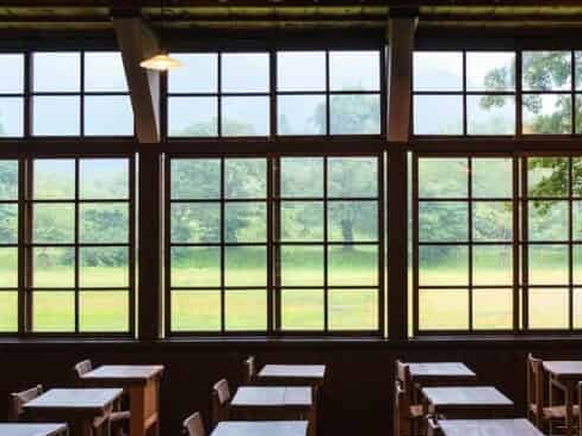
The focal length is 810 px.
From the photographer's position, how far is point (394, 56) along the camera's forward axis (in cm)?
775

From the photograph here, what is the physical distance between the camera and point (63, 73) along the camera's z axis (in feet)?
28.7

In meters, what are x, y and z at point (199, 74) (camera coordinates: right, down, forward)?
(-0.94, -1.49, 8.57)

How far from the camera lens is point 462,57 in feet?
27.5

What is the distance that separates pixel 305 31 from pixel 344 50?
1.44 ft

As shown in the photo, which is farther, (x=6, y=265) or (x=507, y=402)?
(x=6, y=265)

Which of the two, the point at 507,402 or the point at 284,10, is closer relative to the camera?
the point at 507,402

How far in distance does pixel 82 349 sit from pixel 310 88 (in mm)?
3491

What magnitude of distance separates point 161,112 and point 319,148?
5.46 feet

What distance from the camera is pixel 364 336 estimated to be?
8.24 meters

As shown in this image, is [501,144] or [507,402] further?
[501,144]

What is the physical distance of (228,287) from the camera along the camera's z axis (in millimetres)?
8449

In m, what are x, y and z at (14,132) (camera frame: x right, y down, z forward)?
(-2.85, -0.89, 8.73)

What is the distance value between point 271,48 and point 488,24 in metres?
2.24

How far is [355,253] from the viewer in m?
8.36

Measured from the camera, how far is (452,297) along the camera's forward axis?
8.26 metres

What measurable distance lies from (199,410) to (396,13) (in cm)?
428

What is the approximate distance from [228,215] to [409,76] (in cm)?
234

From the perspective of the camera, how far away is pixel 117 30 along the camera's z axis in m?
7.92

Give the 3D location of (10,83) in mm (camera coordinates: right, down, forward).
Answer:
(-2911, -1401, 8775)

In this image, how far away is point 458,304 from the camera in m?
8.25
